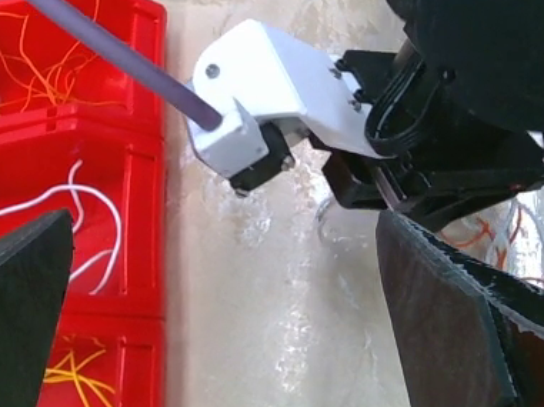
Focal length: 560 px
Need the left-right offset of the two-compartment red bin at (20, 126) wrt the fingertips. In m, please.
left: 0.140 meters
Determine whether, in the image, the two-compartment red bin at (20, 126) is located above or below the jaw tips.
above
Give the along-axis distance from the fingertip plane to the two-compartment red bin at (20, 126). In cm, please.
16.2 centimeters
